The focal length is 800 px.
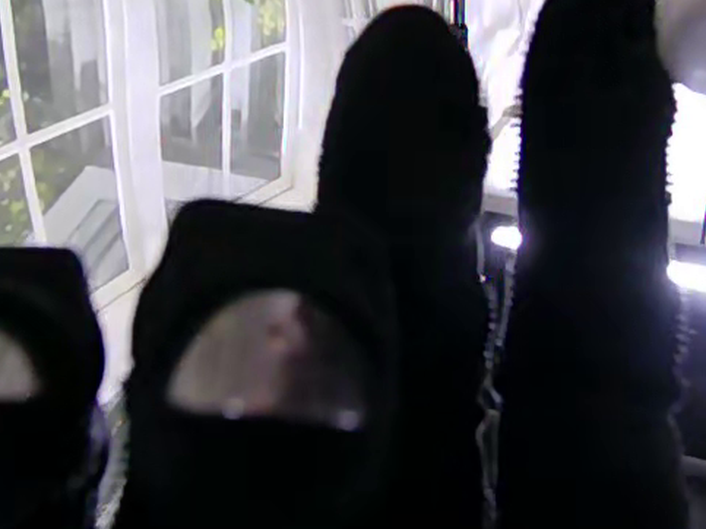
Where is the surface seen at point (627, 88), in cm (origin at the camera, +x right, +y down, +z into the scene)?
(4.3, -2.8, 12.6)

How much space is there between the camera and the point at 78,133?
0.650 metres

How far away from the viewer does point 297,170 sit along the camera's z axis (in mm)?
1028

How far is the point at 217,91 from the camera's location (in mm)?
815

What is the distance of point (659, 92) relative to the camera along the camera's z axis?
0.128 metres

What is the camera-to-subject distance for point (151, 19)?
0.683 m

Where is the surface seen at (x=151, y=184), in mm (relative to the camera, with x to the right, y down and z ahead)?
(-195, -78, 761)

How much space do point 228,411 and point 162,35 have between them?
0.694 metres

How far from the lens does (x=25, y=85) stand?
582mm

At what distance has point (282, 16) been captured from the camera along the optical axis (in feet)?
2.918

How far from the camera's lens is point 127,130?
70.4 centimetres

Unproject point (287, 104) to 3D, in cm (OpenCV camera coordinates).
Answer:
(-8.0, -19.7, 95.6)

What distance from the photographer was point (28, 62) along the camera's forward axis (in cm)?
57.7
